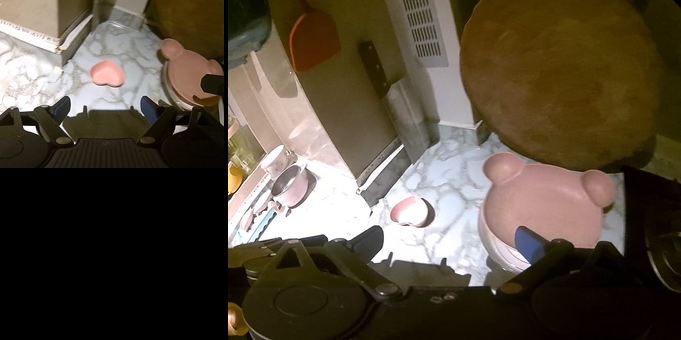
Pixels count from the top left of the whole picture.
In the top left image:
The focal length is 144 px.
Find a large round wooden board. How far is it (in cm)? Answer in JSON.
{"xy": [203, 2], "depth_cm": 29.8}
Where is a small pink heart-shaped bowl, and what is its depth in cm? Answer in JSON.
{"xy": [107, 75], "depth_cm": 32.1}
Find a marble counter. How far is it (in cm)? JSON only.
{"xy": [11, 74], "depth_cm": 27.5}
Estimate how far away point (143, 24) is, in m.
0.50
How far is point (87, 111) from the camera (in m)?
0.27
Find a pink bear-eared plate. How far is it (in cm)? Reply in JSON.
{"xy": [191, 74], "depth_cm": 34.7}
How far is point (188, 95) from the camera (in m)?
0.31
